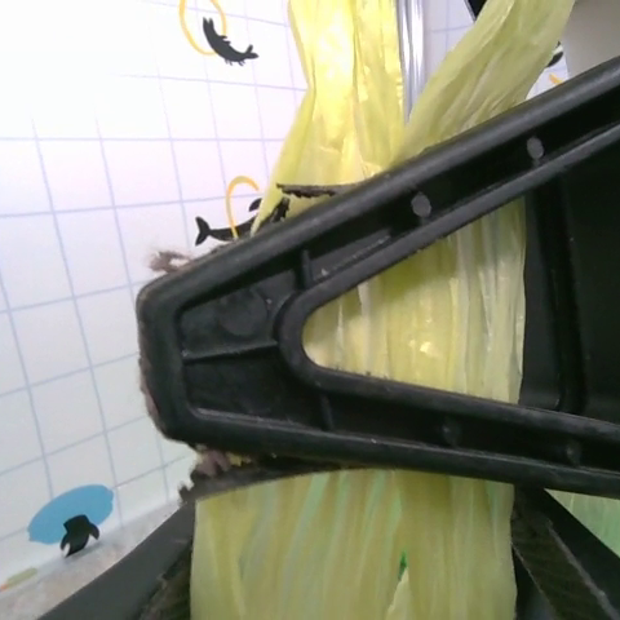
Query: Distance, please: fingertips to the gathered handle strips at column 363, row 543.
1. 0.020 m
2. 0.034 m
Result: 1
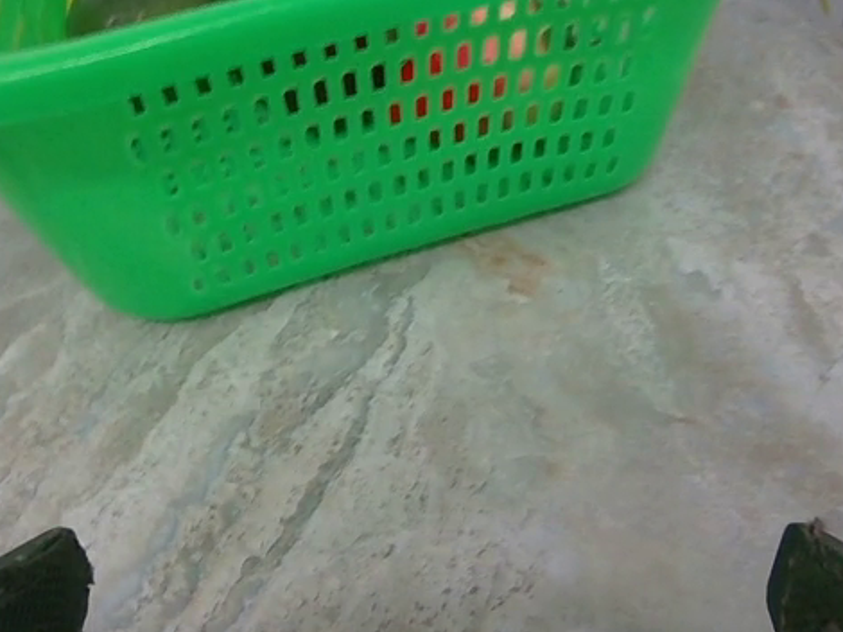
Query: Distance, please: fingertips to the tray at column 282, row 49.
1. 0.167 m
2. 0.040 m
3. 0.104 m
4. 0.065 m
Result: 3
